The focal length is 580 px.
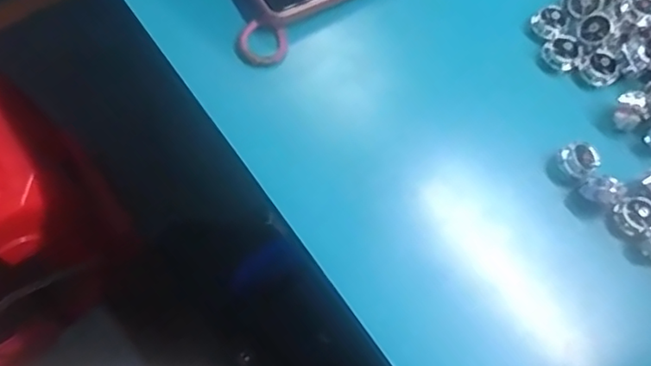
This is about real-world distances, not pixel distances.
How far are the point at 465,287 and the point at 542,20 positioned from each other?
49.3cm

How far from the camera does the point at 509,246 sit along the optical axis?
2.696ft

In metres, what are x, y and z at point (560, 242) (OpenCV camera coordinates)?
(0.306, 0.079, 0.790)

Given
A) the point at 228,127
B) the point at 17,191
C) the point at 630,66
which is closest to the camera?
the point at 630,66

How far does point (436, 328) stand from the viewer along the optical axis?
0.87m

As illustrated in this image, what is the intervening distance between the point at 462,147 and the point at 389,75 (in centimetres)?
14.4

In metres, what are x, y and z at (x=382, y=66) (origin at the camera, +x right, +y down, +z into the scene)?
(0.077, -0.162, 0.819)

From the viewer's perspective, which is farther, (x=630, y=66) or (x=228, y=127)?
(x=228, y=127)

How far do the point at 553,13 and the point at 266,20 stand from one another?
0.677 ft

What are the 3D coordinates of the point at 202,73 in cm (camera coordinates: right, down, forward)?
(-16.9, -14.8, 77.7)

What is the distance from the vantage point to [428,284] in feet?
2.87

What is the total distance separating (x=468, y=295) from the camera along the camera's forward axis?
33.40 inches

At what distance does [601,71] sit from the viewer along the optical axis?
0.42m

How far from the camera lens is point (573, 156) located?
1.272 ft

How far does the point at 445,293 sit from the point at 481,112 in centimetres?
26.7

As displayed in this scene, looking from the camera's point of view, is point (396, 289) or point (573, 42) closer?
point (573, 42)

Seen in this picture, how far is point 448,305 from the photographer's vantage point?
0.86 m

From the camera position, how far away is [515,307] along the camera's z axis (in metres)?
0.82

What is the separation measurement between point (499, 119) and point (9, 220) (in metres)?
0.63

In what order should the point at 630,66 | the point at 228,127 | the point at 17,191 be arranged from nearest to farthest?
the point at 630,66 → the point at 17,191 → the point at 228,127

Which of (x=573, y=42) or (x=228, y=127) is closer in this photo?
(x=573, y=42)

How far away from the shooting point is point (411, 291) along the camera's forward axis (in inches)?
34.69
